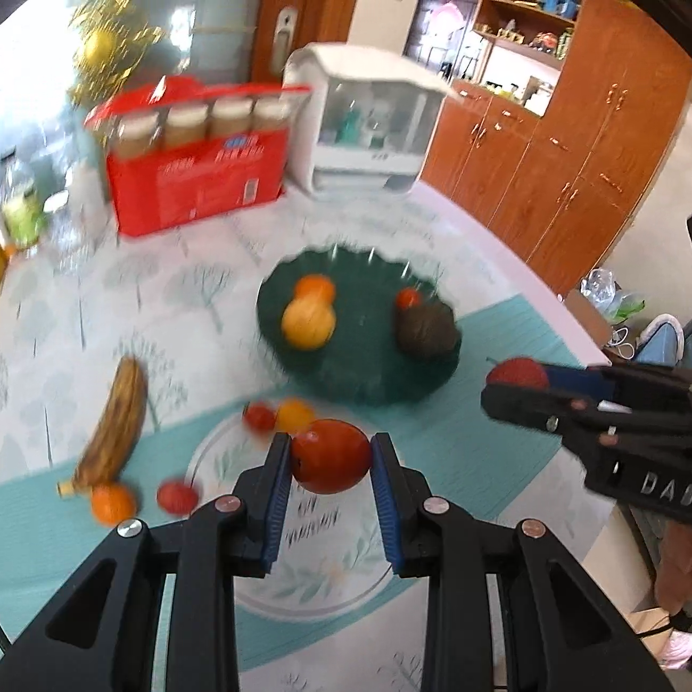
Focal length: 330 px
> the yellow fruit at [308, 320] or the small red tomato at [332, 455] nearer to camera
Looks like the small red tomato.
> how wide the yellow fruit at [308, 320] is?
Somewhere near 5.3 cm.
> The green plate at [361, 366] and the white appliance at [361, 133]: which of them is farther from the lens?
I think the white appliance.
